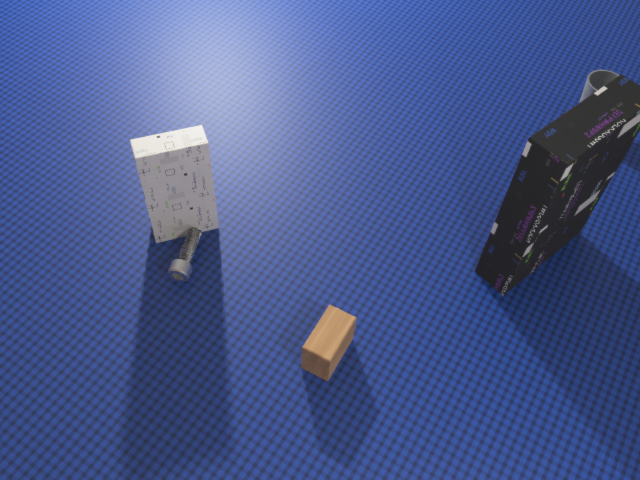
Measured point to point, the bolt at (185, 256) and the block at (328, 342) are 0.254 m apart.
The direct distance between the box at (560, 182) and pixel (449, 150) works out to 0.380 m.
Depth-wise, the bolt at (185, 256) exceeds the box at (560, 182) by 0.180 m.
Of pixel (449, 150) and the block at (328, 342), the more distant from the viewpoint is pixel (449, 150).
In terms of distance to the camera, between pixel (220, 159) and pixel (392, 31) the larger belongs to pixel (392, 31).
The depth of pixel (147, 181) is 0.883 m.
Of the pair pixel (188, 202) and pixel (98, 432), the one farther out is pixel (188, 202).
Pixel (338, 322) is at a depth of 0.854 m.
